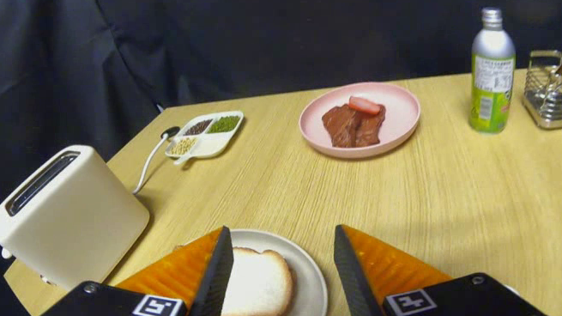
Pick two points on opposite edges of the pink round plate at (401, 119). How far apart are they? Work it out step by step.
Real span ≈ 20.3 cm
Opposite edges: (300, 128), (420, 112)
Span in pixels = √((420 - 300)² + (128 - 112)²) = 121 px
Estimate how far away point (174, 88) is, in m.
1.01
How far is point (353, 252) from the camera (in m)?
0.11
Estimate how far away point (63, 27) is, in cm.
76.3
